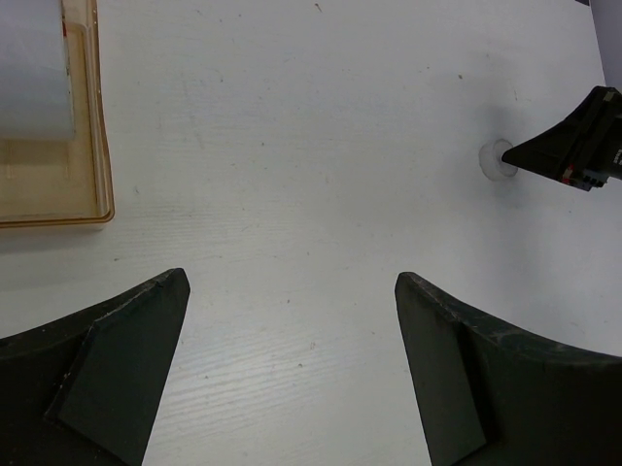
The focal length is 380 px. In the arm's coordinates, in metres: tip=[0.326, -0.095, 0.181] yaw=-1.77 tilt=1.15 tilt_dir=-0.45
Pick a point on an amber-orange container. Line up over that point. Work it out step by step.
Amber-orange container: pixel (58, 199)
Where the gripper would land: (192, 295)
Error right in the picture: about -0.095 m
Error up in the picture: about 0.060 m
Picture right, in the arm's axes = (cos(yaw), sin(yaw)) = (cos(-1.77), sin(-1.77)) = (-0.198, -0.980)
Picture up, in the arm's axes = (-sin(yaw), cos(yaw)) = (0.980, -0.198)
Move = error right * picture right + error up * picture up = -0.095 * (-0.198, -0.980) + 0.060 * (0.980, -0.198) = (0.078, 0.081) m
Target = tip + move = (0.326, -0.095) + (0.078, 0.081) = (0.404, -0.014) m
Length of the move = sqrt(0.078^2 + 0.081^2) = 0.112 m
Lined up before moving (within 0.02 m)? 0.112 >= 0.02, so no
